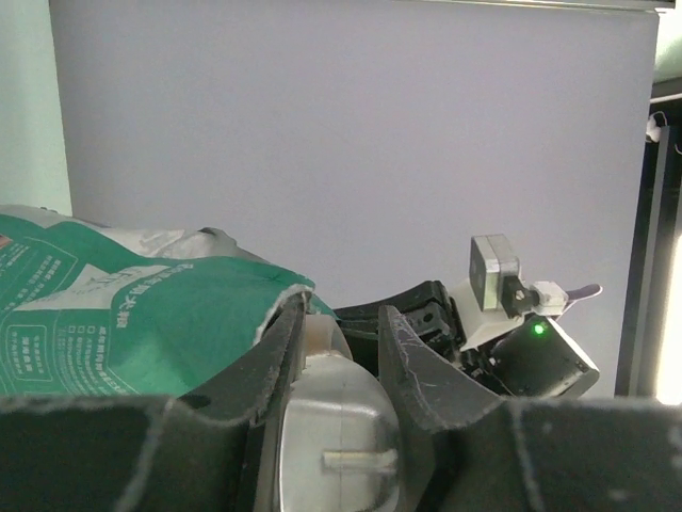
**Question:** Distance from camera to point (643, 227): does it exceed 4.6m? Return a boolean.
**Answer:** False

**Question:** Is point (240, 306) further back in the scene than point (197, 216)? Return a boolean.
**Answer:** False

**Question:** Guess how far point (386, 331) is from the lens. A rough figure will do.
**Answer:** 0.12m

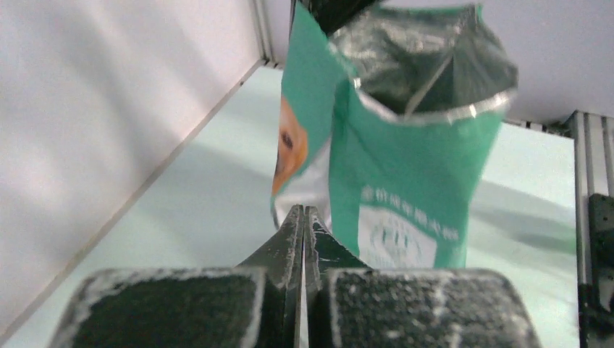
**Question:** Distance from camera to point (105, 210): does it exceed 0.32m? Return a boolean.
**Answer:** True

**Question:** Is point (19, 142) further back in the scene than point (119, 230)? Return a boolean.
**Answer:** False

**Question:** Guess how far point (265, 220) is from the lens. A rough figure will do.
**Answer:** 0.53m

